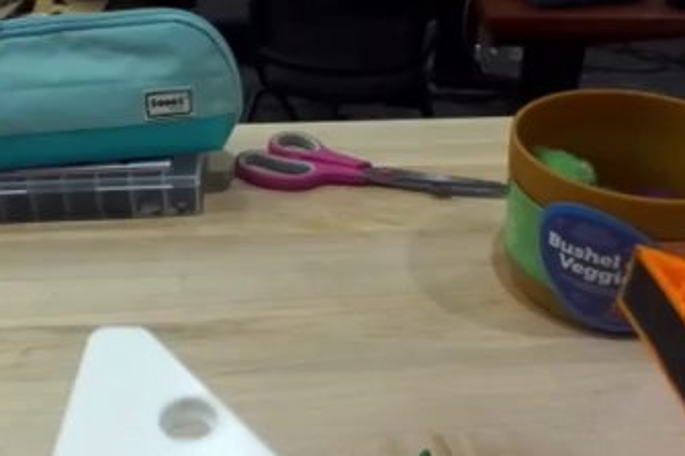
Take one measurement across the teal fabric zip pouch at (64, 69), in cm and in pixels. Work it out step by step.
Physical span ≈ 11.3 cm
Endpoints: (62, 14), (70, 163)
Apparent span = √((70 - 62)² + (163 - 14)²) = 149 px
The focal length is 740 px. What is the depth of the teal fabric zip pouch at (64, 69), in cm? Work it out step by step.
Distance from the camera = focal length · physical span / apparent span = 740 · 11.3 / 149 = 56.1 cm
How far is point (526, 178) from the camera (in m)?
0.421
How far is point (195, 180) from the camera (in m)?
0.566
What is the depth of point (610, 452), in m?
0.367
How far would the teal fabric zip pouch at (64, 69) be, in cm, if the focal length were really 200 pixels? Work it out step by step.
Distance from the camera = focal length · physical span / apparent span = 200 · 11.3 / 149 = 15.2 cm
